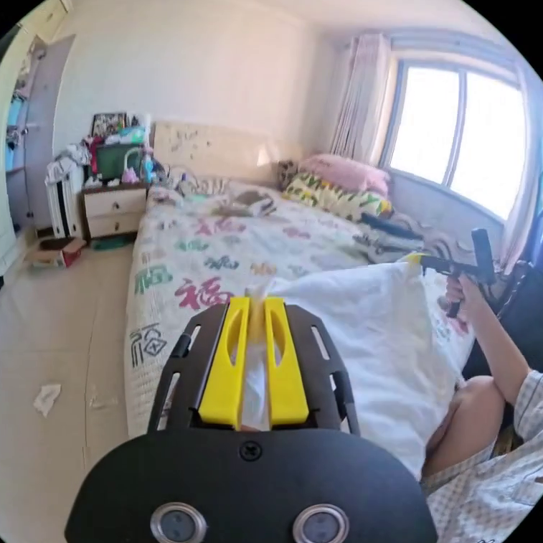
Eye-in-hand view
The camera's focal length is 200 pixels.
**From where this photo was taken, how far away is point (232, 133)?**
roughly 1.87 metres

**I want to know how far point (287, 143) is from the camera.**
roughly 2.22 metres

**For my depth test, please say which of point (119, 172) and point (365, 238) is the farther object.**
point (119, 172)

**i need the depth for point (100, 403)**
roughly 0.45 metres

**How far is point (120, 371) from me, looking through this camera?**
roughly 0.59 metres

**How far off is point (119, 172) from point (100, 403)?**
roughly 1.69 metres

